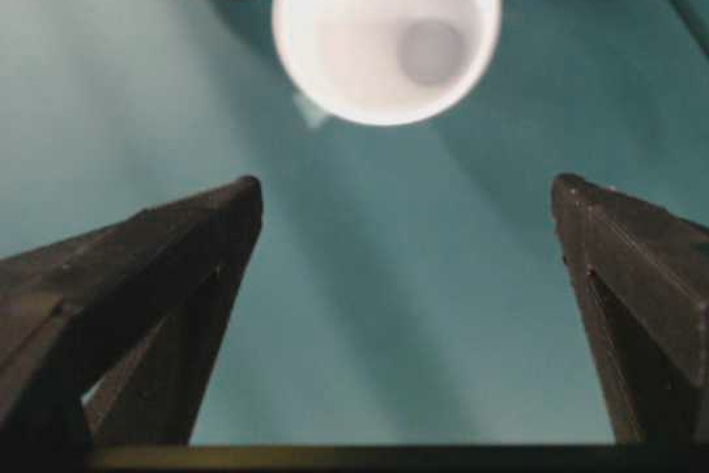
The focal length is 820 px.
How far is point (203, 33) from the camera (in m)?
0.370
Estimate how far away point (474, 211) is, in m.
0.339
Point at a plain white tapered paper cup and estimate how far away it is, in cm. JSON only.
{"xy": [385, 11], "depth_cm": 33.3}
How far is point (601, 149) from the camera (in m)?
0.329
